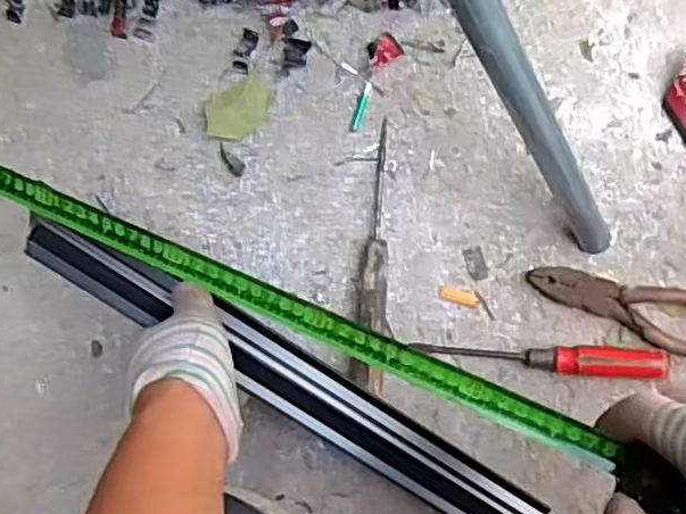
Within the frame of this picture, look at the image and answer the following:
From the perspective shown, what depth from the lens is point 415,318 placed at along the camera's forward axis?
2.033 ft

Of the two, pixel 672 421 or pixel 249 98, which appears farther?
pixel 249 98

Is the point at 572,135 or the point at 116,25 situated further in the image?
the point at 116,25

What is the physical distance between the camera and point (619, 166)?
0.586 m

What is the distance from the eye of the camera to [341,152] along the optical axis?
628 mm

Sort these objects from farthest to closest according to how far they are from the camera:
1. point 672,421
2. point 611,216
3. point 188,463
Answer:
point 611,216 > point 188,463 > point 672,421

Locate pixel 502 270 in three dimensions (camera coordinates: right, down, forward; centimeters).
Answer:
(13.0, 1.1, 60.5)

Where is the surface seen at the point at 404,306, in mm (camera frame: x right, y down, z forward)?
(51, 41, 621)

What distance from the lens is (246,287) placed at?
45.4cm

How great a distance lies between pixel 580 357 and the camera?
0.572m

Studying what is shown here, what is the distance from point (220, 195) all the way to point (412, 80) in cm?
18.9

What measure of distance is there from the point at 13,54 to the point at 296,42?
9.92 inches

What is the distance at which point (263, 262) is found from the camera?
2.112ft

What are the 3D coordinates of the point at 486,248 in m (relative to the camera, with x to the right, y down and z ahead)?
(0.117, -0.007, 0.606)

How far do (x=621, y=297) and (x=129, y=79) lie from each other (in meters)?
0.450

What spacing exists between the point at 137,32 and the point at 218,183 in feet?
0.482

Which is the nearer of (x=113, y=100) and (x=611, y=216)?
(x=611, y=216)

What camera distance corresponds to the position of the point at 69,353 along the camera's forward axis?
0.671 meters

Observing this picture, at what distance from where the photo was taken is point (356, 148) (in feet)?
2.048

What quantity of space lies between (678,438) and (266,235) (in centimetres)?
39.3

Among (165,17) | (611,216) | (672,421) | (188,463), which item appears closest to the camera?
(672,421)

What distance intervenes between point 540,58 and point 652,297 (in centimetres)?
21.0

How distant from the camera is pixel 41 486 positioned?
663 millimetres
